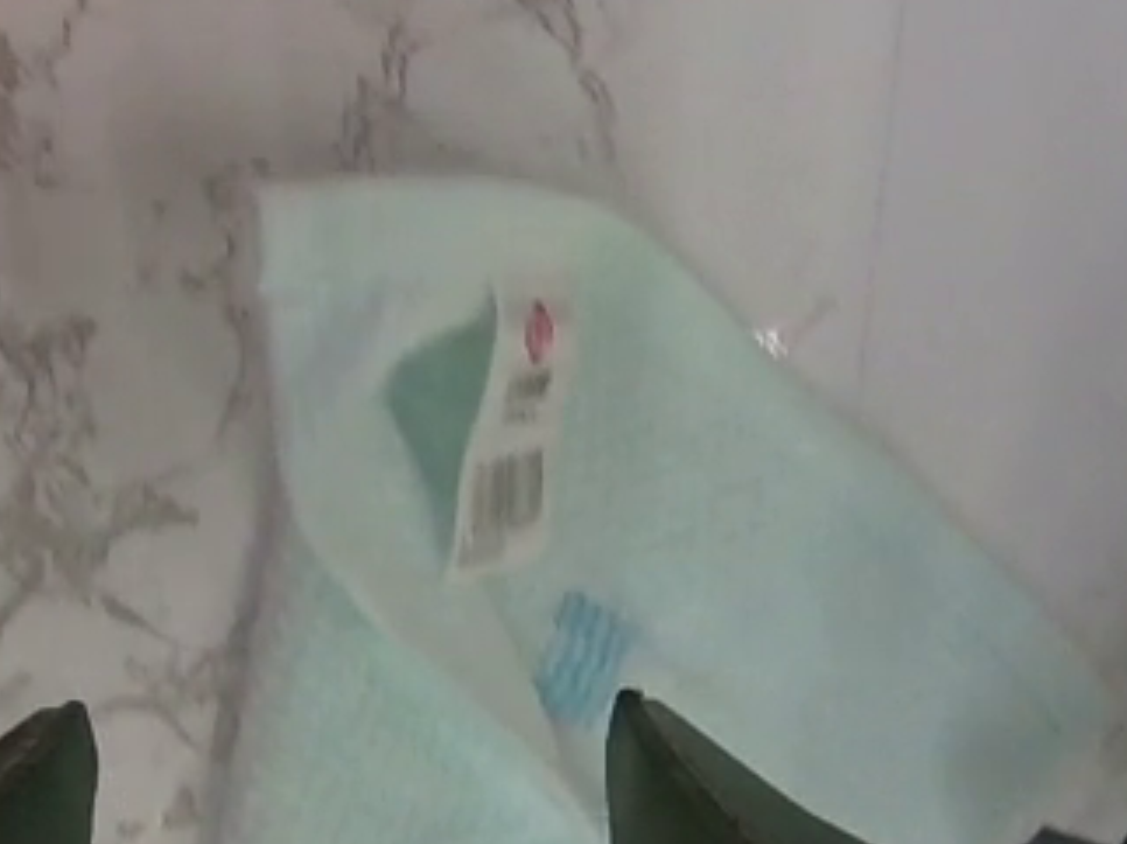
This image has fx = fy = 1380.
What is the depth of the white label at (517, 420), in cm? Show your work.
True size ≈ 4.9 cm
Edge pixels: (493, 571), (538, 291)
Size in pixels = sqrt((538 - 493)^2 + (571 - 291)^2) = 284 px
Depth = focal length * true size / size in pixels = 1380 * 4.9 / 284 = 23.8 cm
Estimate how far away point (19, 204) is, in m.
0.21
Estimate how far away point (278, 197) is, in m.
0.21
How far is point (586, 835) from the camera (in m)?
0.26
